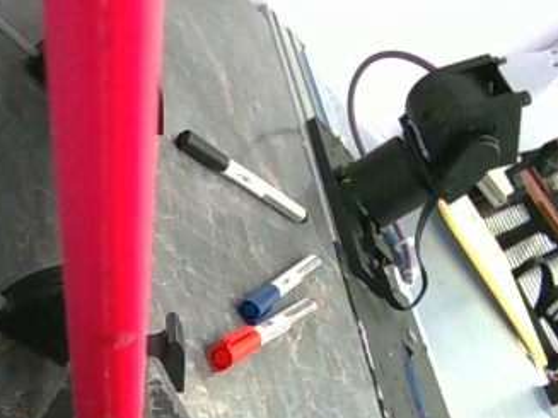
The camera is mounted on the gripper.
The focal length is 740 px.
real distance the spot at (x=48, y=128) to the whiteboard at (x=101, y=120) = 290 mm
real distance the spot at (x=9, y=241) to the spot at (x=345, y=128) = 628 mm
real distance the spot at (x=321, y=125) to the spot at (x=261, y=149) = 168 mm
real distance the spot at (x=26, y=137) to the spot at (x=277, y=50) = 526 mm
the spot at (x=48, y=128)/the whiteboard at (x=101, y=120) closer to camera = The whiteboard at (x=101, y=120)
